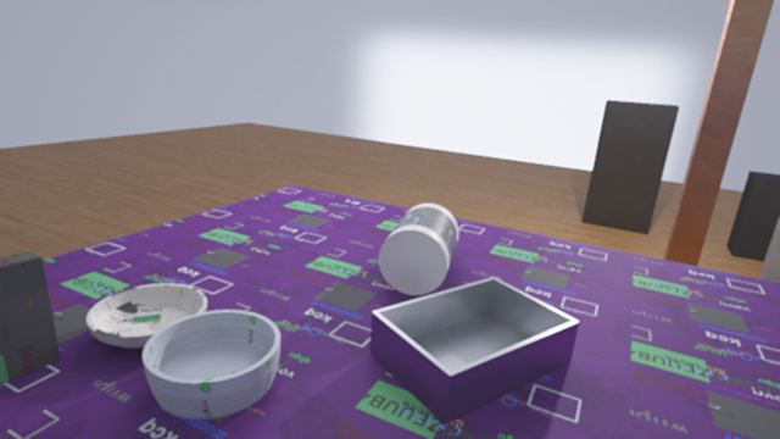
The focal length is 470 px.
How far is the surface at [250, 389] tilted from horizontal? about 81°
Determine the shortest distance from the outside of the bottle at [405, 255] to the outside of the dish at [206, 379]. about 14.5 centimetres
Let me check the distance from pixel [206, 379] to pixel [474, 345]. about 20.8 centimetres
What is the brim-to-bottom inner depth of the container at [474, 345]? about 3.5 centimetres
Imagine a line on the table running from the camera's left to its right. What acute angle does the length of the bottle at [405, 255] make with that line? about 76°
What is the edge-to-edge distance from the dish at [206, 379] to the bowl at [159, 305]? about 0.5 centimetres
